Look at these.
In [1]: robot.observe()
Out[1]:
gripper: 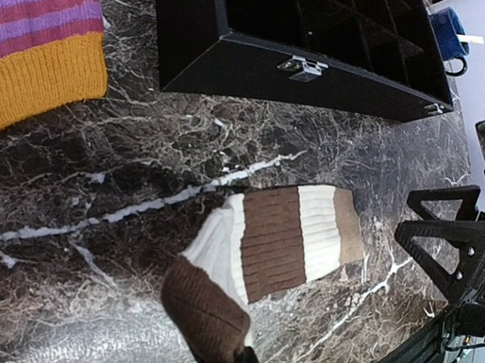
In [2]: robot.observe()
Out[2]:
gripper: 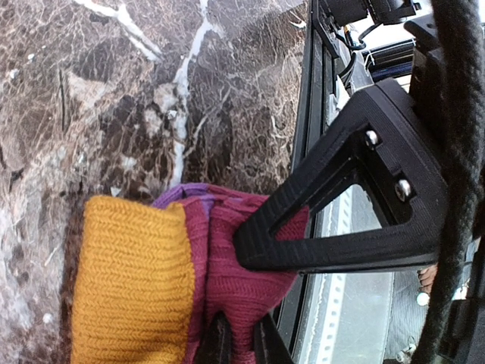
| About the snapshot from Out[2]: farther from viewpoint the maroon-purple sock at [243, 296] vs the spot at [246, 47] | spot at [246, 47] |
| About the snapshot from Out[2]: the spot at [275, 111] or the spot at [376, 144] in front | spot at [376, 144] |
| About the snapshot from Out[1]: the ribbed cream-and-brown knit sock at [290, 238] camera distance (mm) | 250 |
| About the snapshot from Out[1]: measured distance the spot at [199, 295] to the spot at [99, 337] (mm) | 120 |
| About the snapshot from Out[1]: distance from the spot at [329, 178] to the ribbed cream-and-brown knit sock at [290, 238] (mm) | 77 |
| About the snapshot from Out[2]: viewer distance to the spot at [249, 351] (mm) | 75 |
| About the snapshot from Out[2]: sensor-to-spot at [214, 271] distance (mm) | 86 |
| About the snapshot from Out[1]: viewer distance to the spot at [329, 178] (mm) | 293 |
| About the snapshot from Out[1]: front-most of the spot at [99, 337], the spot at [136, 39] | spot at [99, 337] |
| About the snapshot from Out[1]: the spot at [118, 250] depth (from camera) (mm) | 178 |
